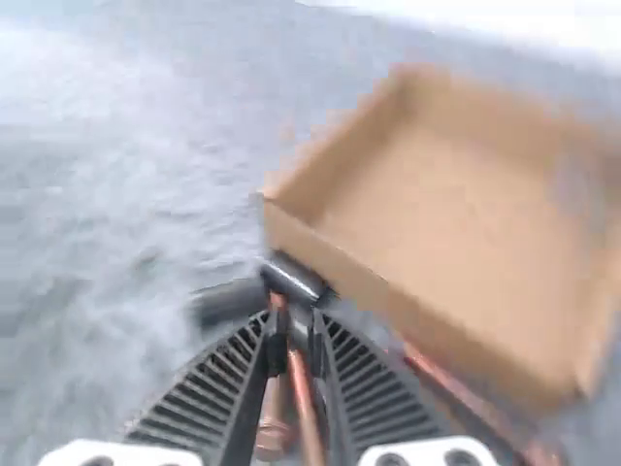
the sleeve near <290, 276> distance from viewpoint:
23 cm
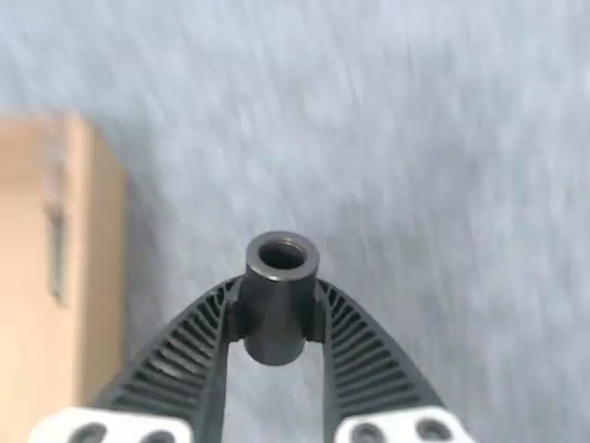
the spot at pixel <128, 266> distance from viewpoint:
18 cm
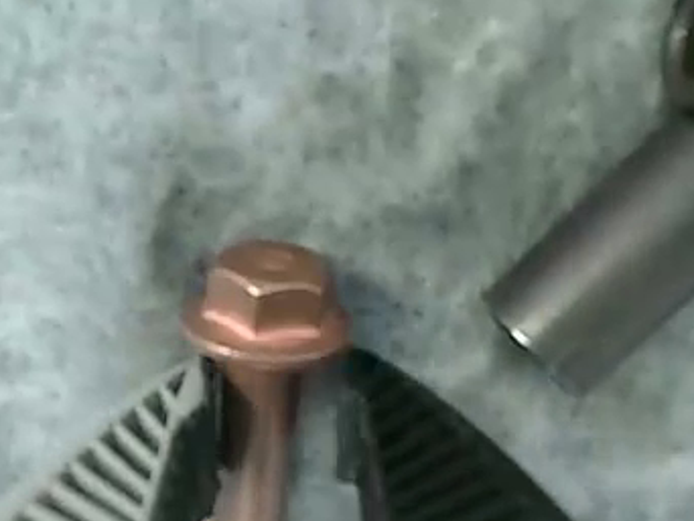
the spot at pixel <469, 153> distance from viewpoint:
11 cm
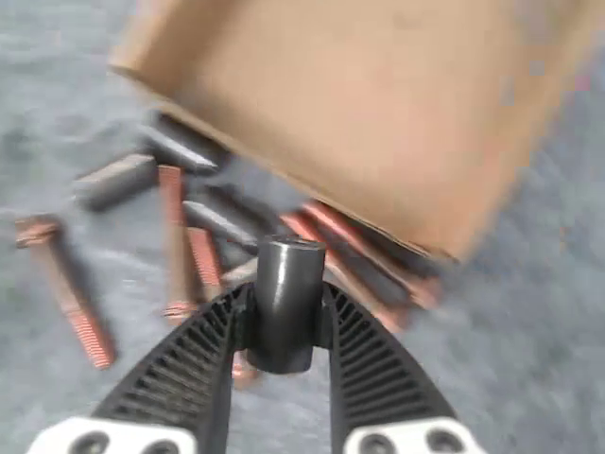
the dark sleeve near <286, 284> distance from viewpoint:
11 cm
